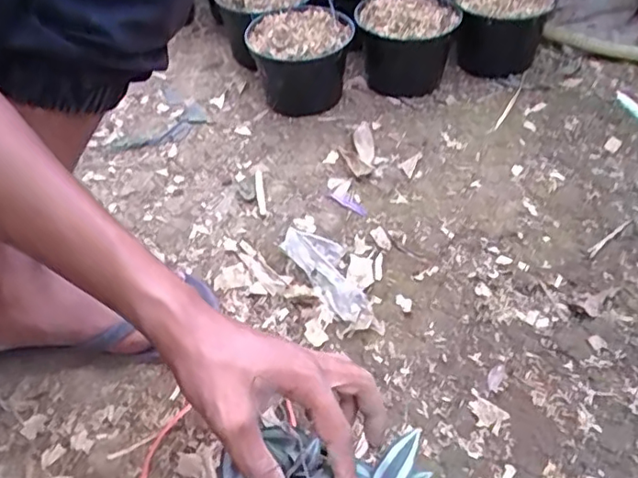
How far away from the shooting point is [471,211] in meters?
0.705

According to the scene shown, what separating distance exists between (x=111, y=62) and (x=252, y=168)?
333 mm

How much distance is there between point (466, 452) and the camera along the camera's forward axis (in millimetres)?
517

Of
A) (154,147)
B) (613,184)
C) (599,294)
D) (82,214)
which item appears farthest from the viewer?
(154,147)

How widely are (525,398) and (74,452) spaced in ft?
1.348

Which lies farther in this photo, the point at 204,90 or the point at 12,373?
the point at 204,90

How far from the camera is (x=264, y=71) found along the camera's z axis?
2.677ft

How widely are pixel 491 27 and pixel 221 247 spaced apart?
0.474 metres

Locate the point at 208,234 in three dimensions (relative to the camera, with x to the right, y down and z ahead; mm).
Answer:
(-129, -5, 689)

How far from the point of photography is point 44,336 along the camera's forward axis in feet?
1.824

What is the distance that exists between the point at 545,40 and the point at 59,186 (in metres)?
0.821

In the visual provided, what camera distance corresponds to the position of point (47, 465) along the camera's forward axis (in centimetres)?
52.3

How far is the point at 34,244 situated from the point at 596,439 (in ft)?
1.565

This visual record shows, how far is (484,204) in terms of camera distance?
2.328ft

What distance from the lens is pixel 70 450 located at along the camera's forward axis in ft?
1.723

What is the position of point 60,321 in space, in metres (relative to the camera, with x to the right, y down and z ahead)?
(-0.237, 0.076, 0.545)

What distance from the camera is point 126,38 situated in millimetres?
435

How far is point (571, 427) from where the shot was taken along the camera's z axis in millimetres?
523

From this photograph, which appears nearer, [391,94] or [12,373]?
[12,373]

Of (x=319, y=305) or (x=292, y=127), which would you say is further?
(x=292, y=127)

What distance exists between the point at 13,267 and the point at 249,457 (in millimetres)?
305

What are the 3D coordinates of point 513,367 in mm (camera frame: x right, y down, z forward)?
(189, 125, 569)

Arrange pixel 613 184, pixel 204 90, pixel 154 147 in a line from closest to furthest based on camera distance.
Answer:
pixel 613 184 < pixel 154 147 < pixel 204 90
